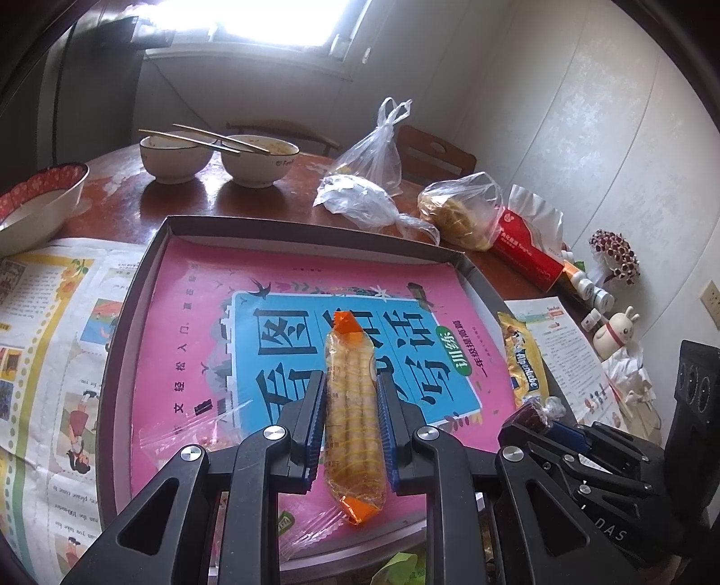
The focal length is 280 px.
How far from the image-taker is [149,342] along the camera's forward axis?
12.9cm

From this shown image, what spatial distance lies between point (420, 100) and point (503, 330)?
1.296 m

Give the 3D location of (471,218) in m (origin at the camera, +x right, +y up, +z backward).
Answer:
(0.188, 0.144, -0.403)

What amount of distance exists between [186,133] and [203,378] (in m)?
0.384

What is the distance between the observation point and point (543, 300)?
0.385 meters

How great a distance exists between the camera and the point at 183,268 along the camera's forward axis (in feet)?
0.568

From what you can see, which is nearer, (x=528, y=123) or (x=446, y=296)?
(x=446, y=296)

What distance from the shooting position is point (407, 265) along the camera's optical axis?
28.0cm

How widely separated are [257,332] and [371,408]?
9.3 centimetres

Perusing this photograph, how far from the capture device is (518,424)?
136mm

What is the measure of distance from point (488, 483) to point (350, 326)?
0.096 m

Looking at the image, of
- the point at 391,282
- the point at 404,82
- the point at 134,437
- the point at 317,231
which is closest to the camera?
the point at 134,437

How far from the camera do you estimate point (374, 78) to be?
2.953 ft

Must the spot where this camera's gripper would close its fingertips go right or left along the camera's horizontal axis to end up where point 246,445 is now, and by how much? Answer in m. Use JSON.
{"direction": "left", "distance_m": 0.032}

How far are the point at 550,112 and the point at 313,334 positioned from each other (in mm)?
1240

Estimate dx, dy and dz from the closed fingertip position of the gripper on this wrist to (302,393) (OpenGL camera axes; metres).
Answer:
(-0.029, -0.013, -0.019)

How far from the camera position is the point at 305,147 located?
1.033 meters

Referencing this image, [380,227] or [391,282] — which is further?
[380,227]

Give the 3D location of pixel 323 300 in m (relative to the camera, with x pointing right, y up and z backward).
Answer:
(-0.023, 0.006, -0.208)

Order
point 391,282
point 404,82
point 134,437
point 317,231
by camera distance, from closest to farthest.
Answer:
1. point 134,437
2. point 317,231
3. point 391,282
4. point 404,82

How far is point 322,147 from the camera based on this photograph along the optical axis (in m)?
1.031

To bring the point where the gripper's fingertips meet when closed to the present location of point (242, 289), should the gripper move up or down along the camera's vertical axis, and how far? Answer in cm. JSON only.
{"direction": "up", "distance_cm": 4.8}

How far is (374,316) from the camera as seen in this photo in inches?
8.46

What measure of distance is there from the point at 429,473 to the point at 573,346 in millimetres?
409

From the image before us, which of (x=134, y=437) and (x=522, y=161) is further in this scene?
(x=522, y=161)

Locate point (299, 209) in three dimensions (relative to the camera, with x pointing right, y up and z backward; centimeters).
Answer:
(-7.1, 12.6, -33.6)

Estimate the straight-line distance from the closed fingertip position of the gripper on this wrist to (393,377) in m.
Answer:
0.057
